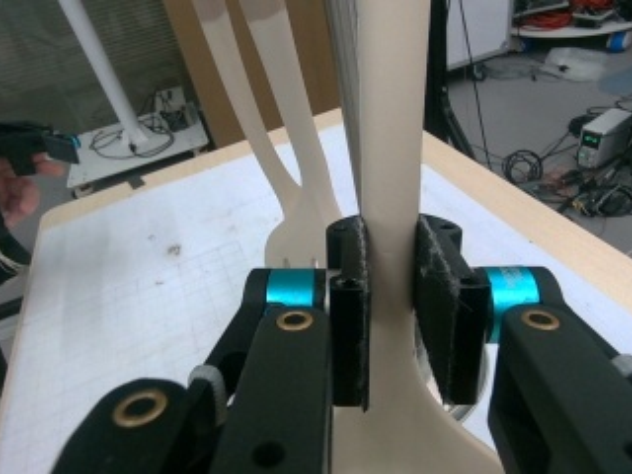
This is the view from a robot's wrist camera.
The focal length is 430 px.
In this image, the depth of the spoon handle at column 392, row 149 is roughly 9.3cm.
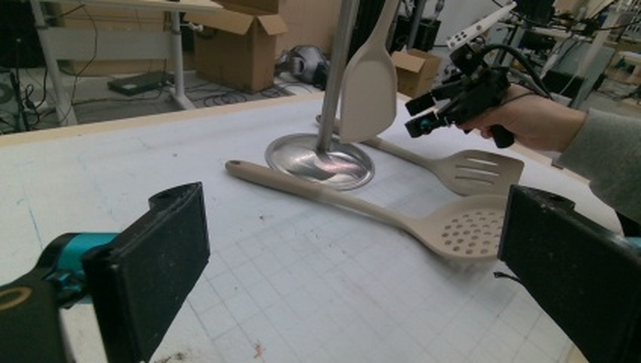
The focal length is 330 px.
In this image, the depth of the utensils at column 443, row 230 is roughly 35.1cm.
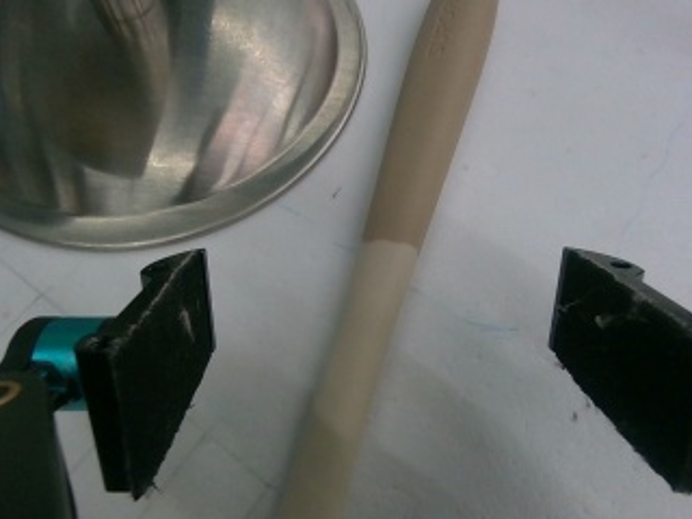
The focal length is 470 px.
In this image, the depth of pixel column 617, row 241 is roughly 13.5cm.
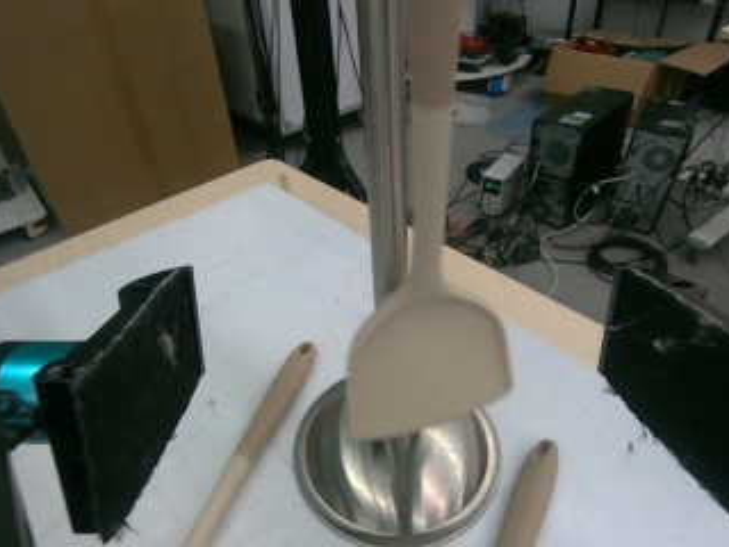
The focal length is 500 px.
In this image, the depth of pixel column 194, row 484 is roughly 34.6cm.
